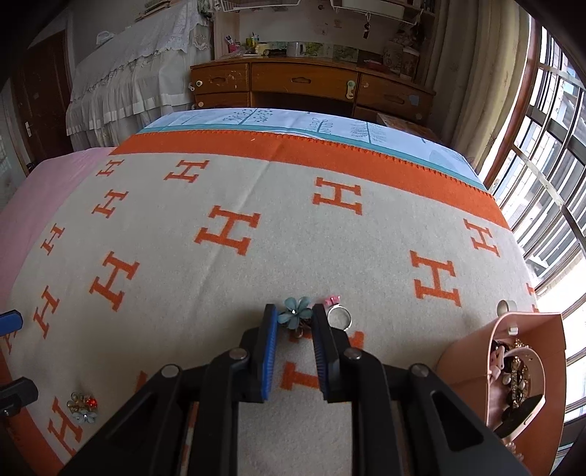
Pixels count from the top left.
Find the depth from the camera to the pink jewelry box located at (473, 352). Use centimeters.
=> Approximately 8.2 cm.
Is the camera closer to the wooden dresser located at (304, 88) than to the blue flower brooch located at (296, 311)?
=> No.
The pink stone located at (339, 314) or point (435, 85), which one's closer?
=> The pink stone located at (339, 314), by the look of it.
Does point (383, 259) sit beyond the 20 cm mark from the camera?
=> No.
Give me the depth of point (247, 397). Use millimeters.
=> I'd estimate 66 mm.
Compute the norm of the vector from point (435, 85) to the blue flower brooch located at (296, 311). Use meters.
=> Somewhere around 1.150 m.
